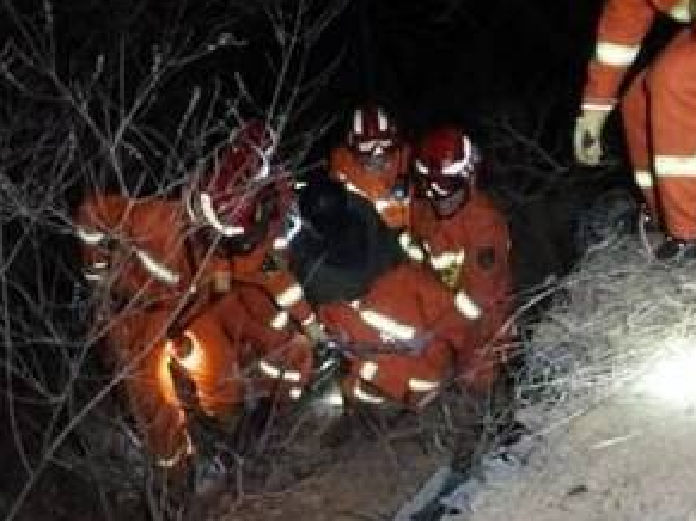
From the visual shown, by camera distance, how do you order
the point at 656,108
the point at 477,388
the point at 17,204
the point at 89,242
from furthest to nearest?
the point at 477,388 → the point at 89,242 → the point at 17,204 → the point at 656,108

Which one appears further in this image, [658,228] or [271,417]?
[271,417]

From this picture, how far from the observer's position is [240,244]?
7.17 metres

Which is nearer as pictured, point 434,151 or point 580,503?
point 580,503

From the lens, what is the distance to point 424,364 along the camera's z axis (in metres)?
7.76

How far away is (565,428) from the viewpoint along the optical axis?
3743 mm

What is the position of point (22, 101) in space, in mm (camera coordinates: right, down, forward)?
(-2025, -995, 8004)

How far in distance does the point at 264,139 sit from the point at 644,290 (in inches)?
104

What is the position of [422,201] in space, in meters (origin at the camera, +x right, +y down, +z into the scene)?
(0.45, -0.35, 7.63)

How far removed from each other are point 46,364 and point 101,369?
51.2 inches

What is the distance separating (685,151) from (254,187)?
8.27 ft

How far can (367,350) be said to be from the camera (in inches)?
303

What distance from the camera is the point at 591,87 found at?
5.08 meters

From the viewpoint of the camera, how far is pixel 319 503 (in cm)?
753

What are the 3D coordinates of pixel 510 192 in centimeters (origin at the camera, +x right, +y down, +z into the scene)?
(137, -58, 1065)

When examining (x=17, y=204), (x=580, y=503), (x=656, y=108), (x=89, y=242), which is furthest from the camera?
(x=89, y=242)

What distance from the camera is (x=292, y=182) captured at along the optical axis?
7.46 meters

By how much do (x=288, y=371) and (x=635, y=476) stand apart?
4.56 m

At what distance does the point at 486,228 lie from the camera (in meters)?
7.45

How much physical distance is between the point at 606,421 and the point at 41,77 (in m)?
5.98

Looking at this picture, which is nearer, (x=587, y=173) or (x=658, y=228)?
(x=658, y=228)

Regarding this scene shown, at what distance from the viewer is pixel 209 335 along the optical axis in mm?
7905

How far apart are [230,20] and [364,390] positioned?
3.59 meters
